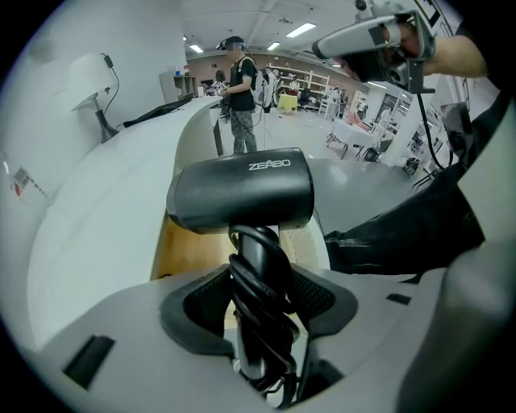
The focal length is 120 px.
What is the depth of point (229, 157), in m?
0.11
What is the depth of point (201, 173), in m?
0.10
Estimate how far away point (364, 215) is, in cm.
104.3
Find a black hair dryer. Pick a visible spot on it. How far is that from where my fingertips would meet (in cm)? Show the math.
Where the fingertips would meet: at (265, 263), depth ≈ 11.0 cm
Black hair dryer: at (239, 192), depth ≈ 9.6 cm
Ahead = object depth - fingertip depth = 9.6 - 11.0 = -1.4 cm
Right of the fingertips ≈ -2.2 cm
Down from the fingertips ≈ -6.5 cm
Straight-line distance = sqrt(ahead^2 + right^2 + down^2) = sqrt((-1.4)^2 + (-2.2)^2 + (-6.5)^2) = 7.0 cm
